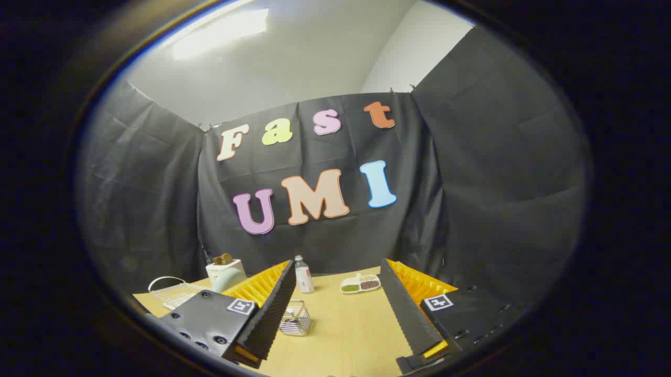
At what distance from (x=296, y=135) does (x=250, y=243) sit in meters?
0.837

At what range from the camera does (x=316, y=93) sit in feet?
7.906

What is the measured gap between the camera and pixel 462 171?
0.701 meters

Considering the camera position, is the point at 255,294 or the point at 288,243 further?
the point at 288,243

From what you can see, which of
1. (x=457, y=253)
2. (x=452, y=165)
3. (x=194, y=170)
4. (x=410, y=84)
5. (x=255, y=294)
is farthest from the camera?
(x=410, y=84)

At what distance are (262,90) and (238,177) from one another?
1.948 metres

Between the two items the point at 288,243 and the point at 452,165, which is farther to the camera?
the point at 288,243

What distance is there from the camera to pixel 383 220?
85.8 centimetres

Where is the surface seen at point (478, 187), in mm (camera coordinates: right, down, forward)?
(634, -42, 595)

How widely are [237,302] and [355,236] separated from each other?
83.5 centimetres

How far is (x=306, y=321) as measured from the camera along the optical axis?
0.333 metres

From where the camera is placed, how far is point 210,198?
92.2 cm

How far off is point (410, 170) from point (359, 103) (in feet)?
2.320

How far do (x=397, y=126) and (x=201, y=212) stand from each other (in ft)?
4.899

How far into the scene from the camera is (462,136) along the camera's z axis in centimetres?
66.8

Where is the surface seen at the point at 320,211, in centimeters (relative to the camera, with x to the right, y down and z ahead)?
(-10.5, 10.3, 91.7)

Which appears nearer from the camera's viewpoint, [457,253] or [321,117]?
[457,253]

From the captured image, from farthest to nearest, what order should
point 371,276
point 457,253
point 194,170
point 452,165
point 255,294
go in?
1. point 194,170
2. point 452,165
3. point 457,253
4. point 371,276
5. point 255,294

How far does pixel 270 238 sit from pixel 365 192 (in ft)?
2.042

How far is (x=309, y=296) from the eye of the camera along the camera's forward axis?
0.516 m

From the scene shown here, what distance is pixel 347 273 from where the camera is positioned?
715mm

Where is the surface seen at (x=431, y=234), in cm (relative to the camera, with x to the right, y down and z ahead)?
(46.9, 23.0, 77.1)

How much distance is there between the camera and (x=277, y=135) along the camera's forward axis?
3.432 ft
